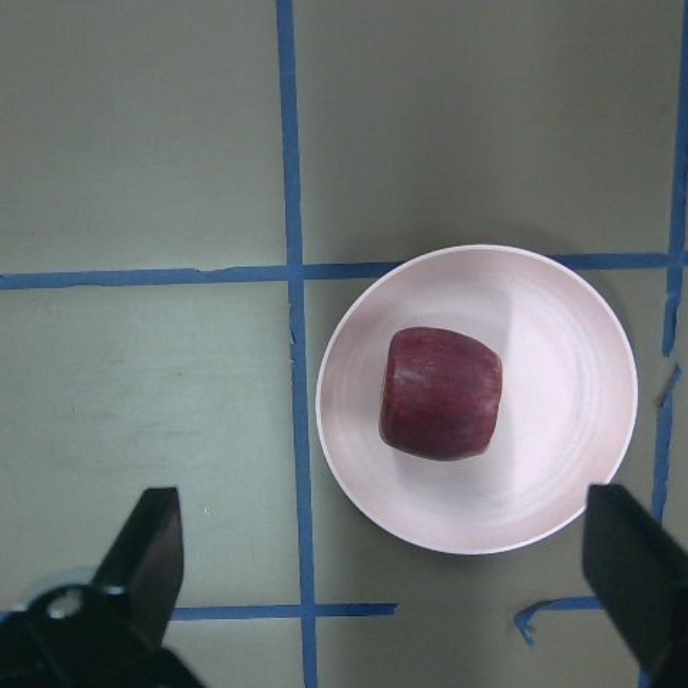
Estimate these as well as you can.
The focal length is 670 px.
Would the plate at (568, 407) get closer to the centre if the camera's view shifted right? yes
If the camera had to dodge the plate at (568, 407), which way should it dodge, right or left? left
